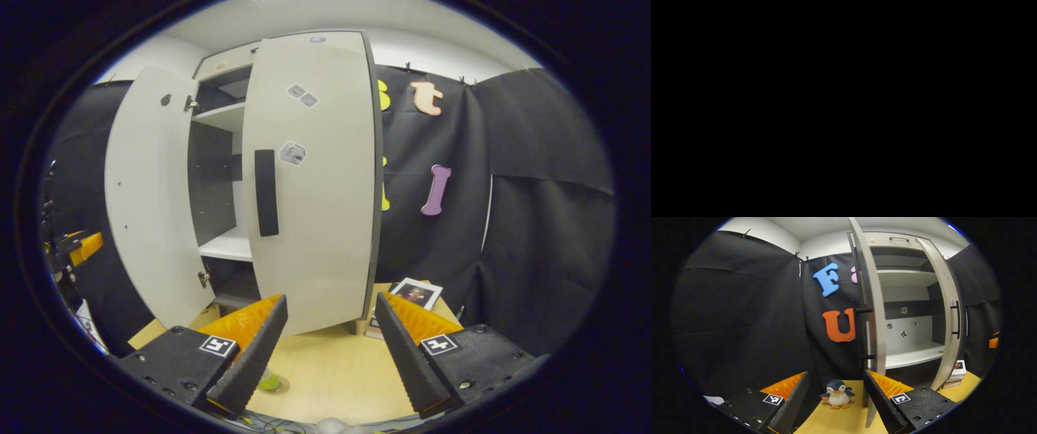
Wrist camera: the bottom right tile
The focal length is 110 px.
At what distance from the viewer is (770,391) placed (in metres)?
0.075

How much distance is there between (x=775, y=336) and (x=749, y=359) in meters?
0.261

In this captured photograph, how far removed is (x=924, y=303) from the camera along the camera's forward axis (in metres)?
0.584

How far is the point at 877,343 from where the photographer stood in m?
0.165

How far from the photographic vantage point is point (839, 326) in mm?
953

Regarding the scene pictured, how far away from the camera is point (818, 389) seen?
0.960 metres

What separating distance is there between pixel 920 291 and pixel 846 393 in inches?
33.68

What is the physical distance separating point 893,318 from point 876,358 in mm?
530

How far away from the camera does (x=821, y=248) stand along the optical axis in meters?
1.128

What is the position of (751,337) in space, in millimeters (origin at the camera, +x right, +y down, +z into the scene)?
(-543, 89, 491)

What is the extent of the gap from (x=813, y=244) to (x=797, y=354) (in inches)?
65.02

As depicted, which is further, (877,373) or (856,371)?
(856,371)

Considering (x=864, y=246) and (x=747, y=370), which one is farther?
(x=747, y=370)

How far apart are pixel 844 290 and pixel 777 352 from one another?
76.8 centimetres

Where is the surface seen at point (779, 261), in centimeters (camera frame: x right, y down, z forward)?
(-51.0, -58.4, 65.0)

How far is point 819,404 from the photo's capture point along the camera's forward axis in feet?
1.830

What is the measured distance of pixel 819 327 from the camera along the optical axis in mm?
963

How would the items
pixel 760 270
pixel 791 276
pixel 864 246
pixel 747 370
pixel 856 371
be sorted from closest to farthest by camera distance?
pixel 864 246 < pixel 747 370 < pixel 760 270 < pixel 791 276 < pixel 856 371

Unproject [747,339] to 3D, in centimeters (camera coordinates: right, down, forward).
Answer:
(-55.7, 9.7, 46.1)

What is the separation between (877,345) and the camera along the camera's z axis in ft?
0.540

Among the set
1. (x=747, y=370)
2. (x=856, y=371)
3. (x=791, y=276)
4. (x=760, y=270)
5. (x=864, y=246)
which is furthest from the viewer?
(x=856, y=371)

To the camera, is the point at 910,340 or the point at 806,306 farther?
the point at 806,306

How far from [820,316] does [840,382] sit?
2.126 feet
